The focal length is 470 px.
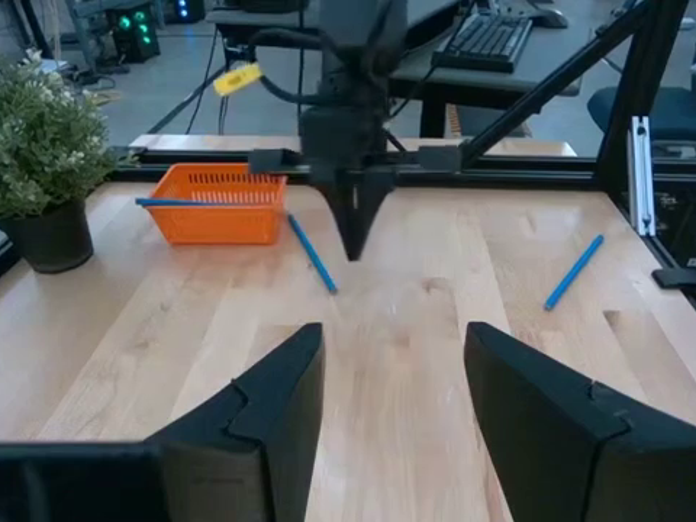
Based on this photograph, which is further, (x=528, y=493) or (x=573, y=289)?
(x=573, y=289)

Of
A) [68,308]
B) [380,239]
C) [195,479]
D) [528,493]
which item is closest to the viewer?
[195,479]

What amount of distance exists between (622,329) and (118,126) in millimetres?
3447

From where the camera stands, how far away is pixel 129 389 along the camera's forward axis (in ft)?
1.274

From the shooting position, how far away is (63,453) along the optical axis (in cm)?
3.5

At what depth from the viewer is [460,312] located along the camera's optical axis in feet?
1.489

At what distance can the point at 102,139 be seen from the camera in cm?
47.8

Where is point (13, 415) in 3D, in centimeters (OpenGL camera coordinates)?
(-26.4, -12.2, -37.0)

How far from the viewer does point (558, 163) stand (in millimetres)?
680

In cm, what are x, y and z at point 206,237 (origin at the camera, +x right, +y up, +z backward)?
(-16.3, 2.8, -54.5)

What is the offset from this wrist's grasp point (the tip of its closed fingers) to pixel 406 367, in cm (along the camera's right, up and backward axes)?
(3.8, -7.1, -29.1)

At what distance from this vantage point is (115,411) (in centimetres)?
37.1

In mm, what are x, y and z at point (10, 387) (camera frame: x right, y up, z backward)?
(-282, -106, -393)

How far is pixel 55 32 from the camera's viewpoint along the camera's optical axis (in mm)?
3789

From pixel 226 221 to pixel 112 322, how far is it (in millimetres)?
157

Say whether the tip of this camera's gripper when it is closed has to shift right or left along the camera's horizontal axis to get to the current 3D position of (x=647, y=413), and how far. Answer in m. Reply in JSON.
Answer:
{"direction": "right", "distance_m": 0.029}

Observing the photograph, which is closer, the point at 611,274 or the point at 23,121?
the point at 23,121

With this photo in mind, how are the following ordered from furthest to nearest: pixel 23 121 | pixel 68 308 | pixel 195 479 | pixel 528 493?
pixel 68 308 → pixel 23 121 → pixel 528 493 → pixel 195 479

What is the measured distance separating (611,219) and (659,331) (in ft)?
0.673

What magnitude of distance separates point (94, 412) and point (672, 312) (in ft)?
1.721

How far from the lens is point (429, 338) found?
1.402 ft

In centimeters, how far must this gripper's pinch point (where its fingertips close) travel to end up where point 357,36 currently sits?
26.9

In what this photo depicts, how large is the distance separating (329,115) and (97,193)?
473mm

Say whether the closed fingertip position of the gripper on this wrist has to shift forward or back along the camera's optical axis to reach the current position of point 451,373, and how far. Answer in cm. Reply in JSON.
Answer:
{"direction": "forward", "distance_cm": 28.4}

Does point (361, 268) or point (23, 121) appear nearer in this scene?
point (23, 121)

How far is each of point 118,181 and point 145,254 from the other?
21.6cm

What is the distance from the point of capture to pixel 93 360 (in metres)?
0.417
